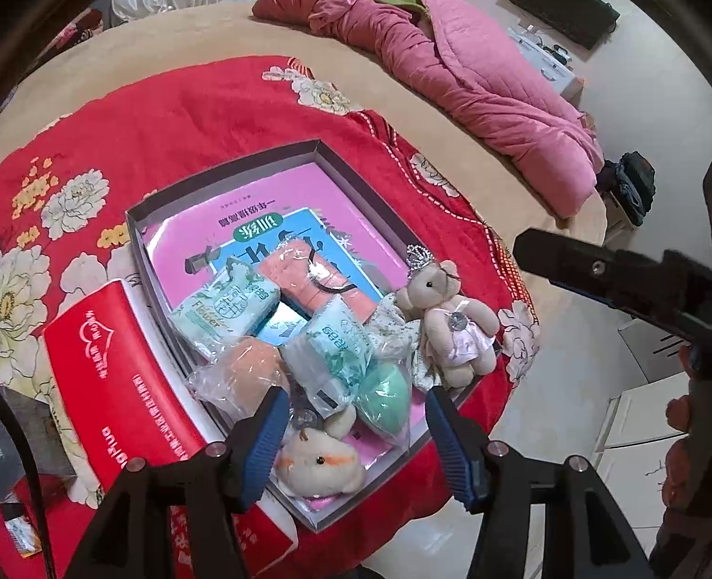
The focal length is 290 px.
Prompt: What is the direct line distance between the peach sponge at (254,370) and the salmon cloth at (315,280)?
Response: ~3.7 inches

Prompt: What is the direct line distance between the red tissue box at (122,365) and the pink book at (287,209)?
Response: ~8.3 inches

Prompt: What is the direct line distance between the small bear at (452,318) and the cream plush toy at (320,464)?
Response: ~5.7 inches

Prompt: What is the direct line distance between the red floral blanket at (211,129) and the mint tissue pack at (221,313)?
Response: ~10.9 inches

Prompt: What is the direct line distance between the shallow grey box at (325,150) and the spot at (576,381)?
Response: ~53.3 inches

